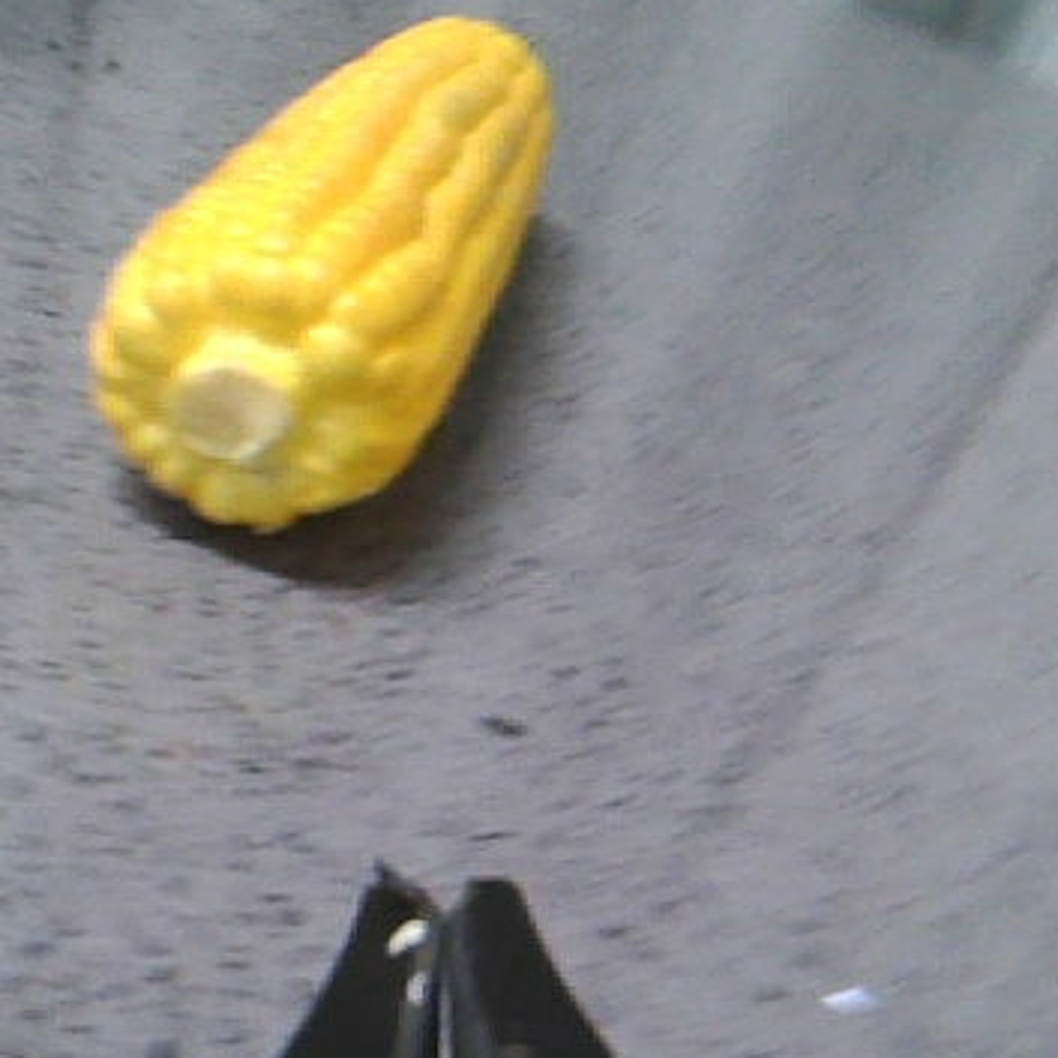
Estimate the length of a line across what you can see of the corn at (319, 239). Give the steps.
Physical size ~ 4.9 cm
Edges: (239, 147), (452, 391)
Size in the image = sqrt((452 - 239)**2 + (391 - 147)**2) = 324 px
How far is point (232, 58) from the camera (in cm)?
36.9
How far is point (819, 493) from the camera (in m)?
0.281
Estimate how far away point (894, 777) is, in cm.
21.9
